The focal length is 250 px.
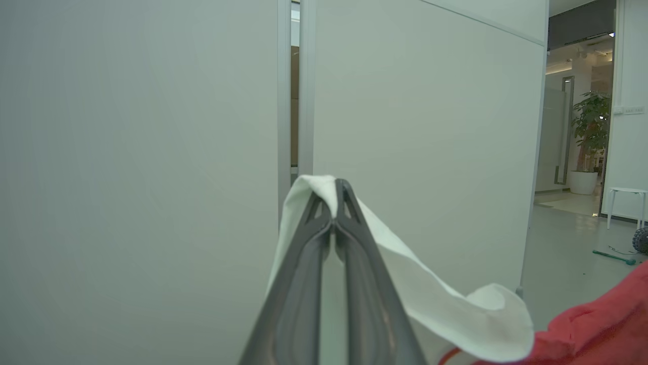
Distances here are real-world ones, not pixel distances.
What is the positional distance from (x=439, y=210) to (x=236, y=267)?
2.073 feet

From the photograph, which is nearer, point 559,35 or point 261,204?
point 261,204

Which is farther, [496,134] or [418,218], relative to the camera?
[496,134]

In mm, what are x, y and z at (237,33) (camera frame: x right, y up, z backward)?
(-187, 301, -521)

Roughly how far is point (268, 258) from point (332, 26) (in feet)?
1.96

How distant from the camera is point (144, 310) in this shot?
512mm

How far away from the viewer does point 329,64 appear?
0.61m

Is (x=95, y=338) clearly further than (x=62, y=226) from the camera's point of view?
Yes

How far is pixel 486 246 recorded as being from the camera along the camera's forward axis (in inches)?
35.54

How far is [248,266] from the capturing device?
0.59m

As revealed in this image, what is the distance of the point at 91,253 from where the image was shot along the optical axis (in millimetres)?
463

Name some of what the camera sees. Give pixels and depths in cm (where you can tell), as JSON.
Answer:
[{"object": "white stool", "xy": [626, 192]}, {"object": "potted plant", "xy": [590, 126]}, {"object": "metal post", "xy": [283, 101], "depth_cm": 57.7}]

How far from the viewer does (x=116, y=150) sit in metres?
0.46

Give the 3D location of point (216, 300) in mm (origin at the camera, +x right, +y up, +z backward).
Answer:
(-252, -299, -566)

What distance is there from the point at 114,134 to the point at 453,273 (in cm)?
103.0

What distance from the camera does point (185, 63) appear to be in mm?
489

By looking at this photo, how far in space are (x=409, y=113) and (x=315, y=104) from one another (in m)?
0.29

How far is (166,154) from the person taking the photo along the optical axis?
19.49 inches
